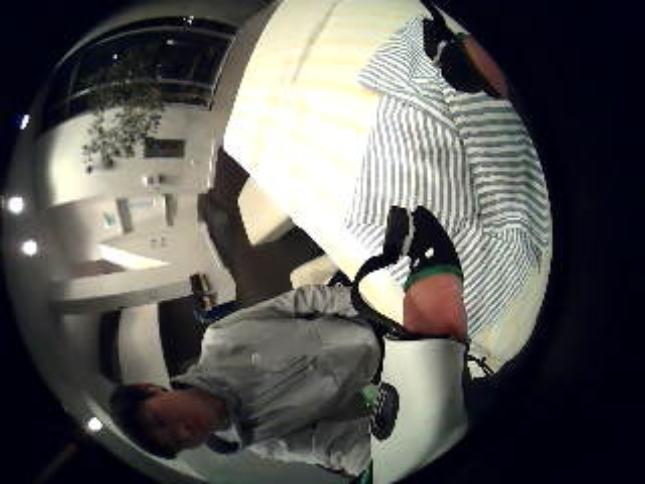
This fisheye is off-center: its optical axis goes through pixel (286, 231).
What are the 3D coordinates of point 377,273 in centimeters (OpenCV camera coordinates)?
(14.4, 6.6, 21.9)

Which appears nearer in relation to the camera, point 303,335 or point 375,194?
point 375,194

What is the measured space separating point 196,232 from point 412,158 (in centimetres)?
378.3

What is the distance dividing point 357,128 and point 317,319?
0.51 metres

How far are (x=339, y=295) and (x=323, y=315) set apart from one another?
0.09 metres

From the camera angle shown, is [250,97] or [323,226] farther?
[250,97]

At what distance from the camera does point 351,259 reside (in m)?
0.25

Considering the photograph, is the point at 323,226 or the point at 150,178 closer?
the point at 323,226

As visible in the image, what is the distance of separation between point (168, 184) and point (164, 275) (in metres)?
1.70

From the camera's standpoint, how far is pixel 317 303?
468mm

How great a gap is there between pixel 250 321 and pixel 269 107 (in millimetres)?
601

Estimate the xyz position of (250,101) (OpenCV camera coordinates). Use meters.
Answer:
(-0.119, -0.439, 0.422)

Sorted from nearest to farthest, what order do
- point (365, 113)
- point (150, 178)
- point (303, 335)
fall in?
1. point (365, 113)
2. point (303, 335)
3. point (150, 178)

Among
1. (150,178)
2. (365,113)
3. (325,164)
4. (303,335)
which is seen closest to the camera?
(365,113)

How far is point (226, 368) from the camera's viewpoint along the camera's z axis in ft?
0.88

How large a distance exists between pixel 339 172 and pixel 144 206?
368.0 centimetres

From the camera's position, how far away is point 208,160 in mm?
2639

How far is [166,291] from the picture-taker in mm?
2257

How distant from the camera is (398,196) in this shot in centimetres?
18.2

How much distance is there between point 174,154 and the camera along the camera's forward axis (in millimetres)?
2155

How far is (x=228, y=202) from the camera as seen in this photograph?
2.33 metres

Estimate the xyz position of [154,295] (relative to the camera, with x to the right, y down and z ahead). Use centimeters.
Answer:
(-235.9, 114.6, 211.5)

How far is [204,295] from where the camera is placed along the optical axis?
7.744ft
